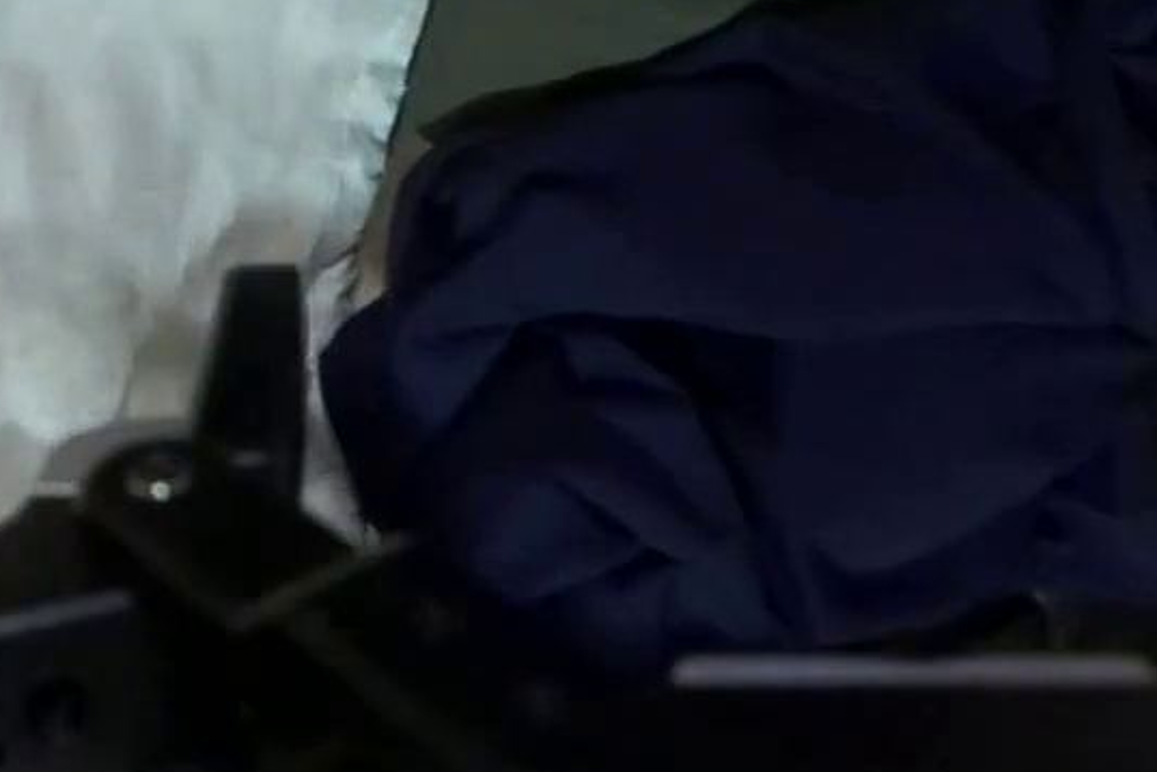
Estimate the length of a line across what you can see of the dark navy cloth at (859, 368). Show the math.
Physical size ≈ 14.7 cm
Opposite edges: (814, 11), (894, 633)
Apparent size = sqrt((894 - 814)^2 + (633 - 11)^2) = 627 px
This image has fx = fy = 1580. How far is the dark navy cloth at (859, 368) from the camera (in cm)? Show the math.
Depth = focal length * physical size / apparent size = 1580 * 14.7 / 627 = 37.0 cm
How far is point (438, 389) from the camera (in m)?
0.37
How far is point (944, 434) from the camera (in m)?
0.36
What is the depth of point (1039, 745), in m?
0.09
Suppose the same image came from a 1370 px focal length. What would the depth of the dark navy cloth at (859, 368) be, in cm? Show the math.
Depth = focal length * physical size / apparent size = 1370 * 14.7 / 627 = 32.1 cm
